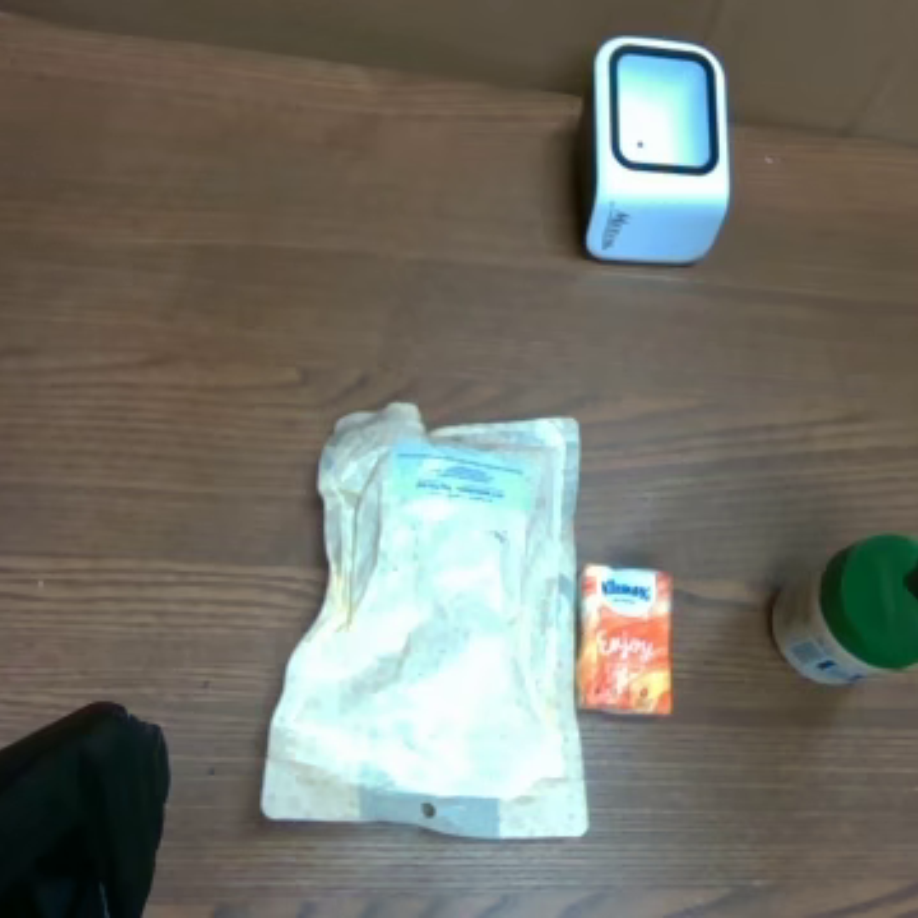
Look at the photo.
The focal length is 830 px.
Along the camera's left-right direction, which way would the pale pouch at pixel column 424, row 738 have to move to get closer to the packet at pixel column 623, row 671: left or right?
right

In the camera's image, would moving the pale pouch straight to the left head it toward the packet at pixel column 623, row 671?
no

